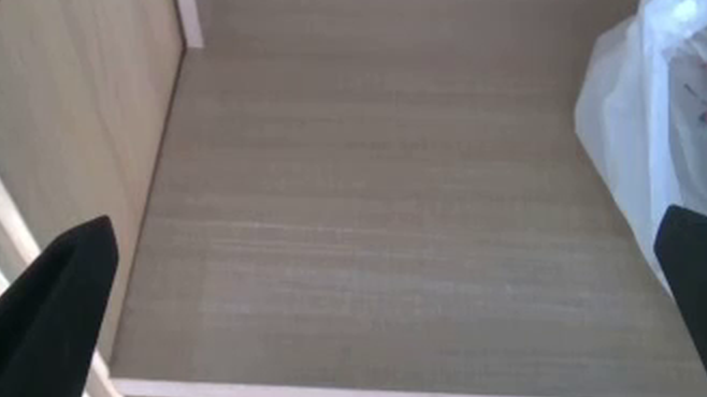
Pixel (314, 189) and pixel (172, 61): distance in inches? 6.8
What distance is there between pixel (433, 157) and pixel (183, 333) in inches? 9.6
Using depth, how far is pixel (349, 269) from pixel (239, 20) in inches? 11.5
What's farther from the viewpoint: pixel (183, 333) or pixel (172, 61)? pixel (172, 61)
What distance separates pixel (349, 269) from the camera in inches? 20.1
